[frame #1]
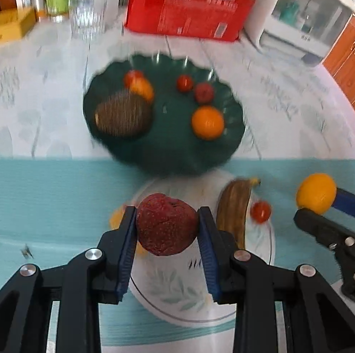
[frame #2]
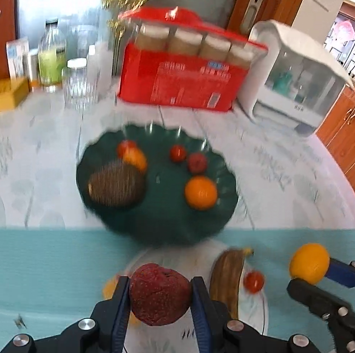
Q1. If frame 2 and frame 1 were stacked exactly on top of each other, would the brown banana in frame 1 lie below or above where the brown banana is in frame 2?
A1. Above

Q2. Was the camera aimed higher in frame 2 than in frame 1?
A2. Yes

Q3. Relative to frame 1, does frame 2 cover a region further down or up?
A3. Up

